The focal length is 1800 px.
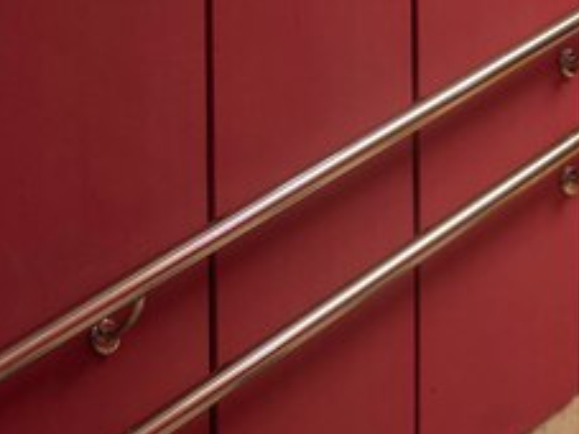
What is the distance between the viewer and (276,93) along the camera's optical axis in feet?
9.25

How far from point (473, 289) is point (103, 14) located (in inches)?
36.7

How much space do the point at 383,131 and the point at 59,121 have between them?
1.71 ft

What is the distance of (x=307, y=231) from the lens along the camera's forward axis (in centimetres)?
286

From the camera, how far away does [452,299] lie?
3.14 meters

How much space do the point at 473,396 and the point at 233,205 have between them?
68 cm

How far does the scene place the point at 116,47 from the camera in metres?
2.60

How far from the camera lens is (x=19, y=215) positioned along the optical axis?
247 cm

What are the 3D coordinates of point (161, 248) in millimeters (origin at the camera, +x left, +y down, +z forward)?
(186, 47, 2651)

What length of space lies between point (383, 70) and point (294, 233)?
0.34m

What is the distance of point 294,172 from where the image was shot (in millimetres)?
2841

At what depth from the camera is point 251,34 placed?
2790mm

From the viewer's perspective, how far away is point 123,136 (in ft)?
8.55

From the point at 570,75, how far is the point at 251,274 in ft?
2.90

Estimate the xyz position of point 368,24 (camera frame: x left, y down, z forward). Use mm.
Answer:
(-130, -316, 2971)

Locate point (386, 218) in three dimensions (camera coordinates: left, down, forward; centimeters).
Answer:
(-16, 0, 299)

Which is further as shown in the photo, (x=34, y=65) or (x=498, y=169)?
(x=498, y=169)

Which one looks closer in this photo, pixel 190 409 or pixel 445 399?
pixel 190 409

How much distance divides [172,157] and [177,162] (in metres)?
0.01

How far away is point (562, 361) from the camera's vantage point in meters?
3.35
